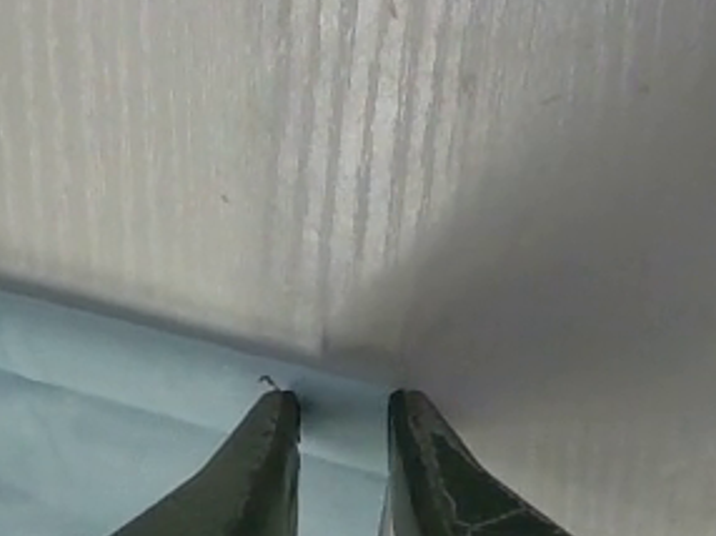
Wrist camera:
In terms of depth, which comes first from the camera: the point at (659, 156) or the point at (256, 241)?
Answer:
The point at (659, 156)
How far does the point at (441, 251) lie from the point of view of this shot?
Answer:
13.8cm
Are the camera and the point at (306, 264) more than 28cm apart? (Y/N)
Answer:
N
does the camera sit more than 8.7cm from the point at (394, 467)
(Y/N)
Answer:
Y
Checking: how far is the point at (687, 452) from the point at (659, 156)?
Answer:
4.3cm
Tell me the distance from the camera to the point at (451, 314).
Answer:
14.1cm
What is the depth value of the point at (687, 452)?
Answer:
13.6cm
